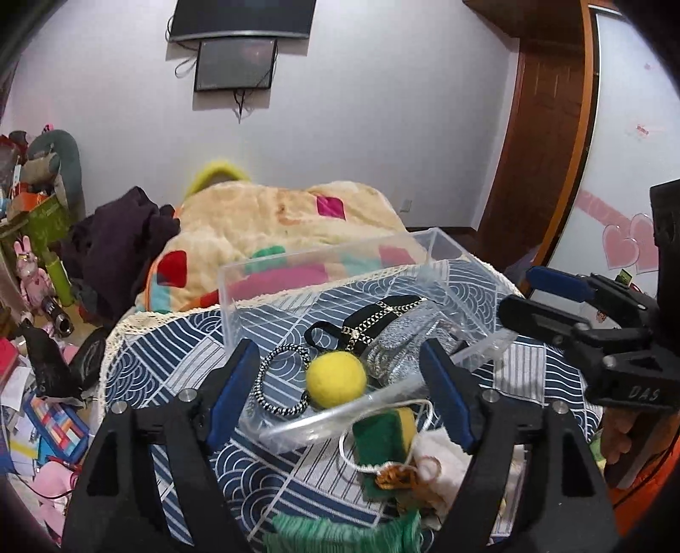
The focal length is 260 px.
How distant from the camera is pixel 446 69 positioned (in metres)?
1.309

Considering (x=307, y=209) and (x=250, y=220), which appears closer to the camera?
(x=250, y=220)

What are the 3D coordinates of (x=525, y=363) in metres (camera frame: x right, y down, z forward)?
(0.218, 0.104, 0.240)

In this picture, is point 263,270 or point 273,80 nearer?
point 263,270

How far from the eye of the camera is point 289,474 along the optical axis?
0.155m

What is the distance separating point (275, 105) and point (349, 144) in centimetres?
51.6

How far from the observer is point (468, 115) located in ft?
5.221

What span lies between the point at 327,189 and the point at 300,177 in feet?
2.540

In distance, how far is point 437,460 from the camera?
0.405 ft

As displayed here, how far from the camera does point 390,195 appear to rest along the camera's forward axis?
180.0cm

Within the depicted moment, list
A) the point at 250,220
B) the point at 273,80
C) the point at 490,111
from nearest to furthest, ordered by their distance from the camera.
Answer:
the point at 250,220 → the point at 273,80 → the point at 490,111

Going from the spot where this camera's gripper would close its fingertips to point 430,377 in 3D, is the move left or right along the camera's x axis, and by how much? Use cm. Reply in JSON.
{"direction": "right", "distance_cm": 3.8}

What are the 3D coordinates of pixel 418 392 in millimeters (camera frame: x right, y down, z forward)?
(56, 84, 169)

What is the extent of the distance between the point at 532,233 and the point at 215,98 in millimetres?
2359

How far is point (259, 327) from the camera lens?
26.6cm

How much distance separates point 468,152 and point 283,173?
4.934 feet

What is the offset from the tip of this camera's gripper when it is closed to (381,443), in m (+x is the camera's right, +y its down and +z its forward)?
(0.027, 0.076, 0.016)

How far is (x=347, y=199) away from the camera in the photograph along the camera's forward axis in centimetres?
79.2

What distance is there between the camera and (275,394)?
20.7 cm

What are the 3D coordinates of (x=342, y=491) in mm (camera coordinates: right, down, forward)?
(1, 163, 147)

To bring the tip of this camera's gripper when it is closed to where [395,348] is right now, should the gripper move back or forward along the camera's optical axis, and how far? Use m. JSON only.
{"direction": "forward", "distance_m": 0.073}

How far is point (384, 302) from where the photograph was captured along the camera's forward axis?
0.274m

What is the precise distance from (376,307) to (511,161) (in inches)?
90.10

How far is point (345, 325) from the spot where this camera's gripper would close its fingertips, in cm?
12.0

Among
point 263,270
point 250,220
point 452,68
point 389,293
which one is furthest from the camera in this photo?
point 452,68

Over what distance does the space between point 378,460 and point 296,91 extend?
5.065ft

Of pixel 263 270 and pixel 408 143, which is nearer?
pixel 263 270
